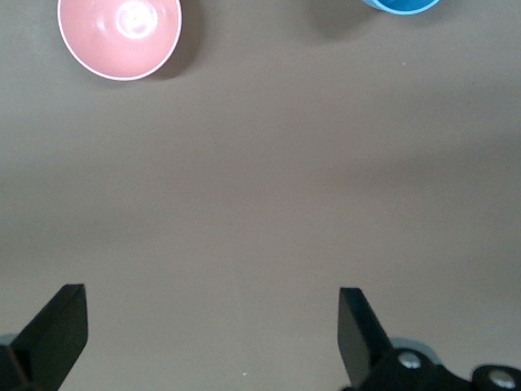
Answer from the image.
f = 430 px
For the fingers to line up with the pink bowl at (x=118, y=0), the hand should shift thirteen centimetres left.
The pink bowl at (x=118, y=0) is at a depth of forty-nine centimetres.
